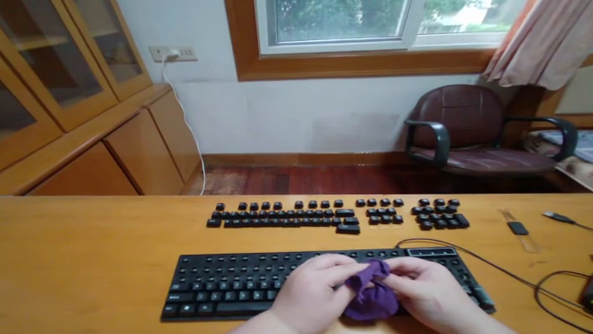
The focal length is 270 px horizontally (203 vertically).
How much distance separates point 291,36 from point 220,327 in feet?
5.373

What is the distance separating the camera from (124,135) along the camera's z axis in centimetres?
107.5

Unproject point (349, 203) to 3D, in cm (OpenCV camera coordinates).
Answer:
(10.5, 10.1, 55.4)

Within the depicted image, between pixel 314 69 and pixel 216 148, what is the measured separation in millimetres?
840

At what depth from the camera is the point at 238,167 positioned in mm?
1938

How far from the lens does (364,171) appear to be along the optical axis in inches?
77.92

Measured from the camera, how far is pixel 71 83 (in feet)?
5.261

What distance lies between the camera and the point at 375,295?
28.1cm

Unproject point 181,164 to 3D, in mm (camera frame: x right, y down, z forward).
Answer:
(-690, -17, 1605)

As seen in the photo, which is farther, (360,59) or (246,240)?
(360,59)

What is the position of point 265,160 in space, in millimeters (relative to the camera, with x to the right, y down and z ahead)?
(-232, -50, 1986)

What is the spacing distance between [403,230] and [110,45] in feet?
5.868

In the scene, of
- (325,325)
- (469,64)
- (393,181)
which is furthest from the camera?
(393,181)

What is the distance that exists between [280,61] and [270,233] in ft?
4.578

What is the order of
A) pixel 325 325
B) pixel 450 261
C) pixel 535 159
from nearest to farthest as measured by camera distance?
1. pixel 325 325
2. pixel 450 261
3. pixel 535 159

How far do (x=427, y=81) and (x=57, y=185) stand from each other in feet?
6.018

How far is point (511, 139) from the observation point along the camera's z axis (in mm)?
1614

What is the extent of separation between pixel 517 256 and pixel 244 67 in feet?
5.050

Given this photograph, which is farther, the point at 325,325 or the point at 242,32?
the point at 242,32

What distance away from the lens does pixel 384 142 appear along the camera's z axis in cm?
185.7

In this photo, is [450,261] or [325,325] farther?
[450,261]

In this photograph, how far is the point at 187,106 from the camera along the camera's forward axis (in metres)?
1.691

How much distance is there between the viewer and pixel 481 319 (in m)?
0.260
